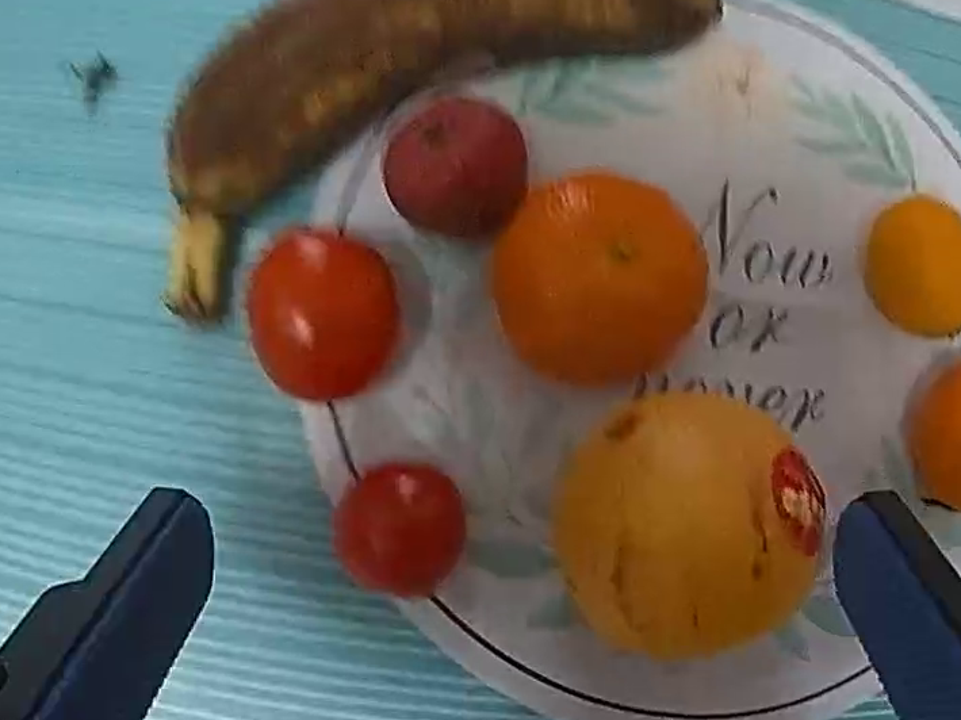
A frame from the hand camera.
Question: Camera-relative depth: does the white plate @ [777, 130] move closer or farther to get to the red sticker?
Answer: closer

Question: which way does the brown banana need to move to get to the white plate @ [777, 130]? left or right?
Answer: right

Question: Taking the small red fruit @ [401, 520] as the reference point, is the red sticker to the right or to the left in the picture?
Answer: right

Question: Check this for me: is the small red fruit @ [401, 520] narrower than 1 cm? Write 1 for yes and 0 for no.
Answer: 0

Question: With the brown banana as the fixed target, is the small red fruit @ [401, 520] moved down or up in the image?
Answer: up

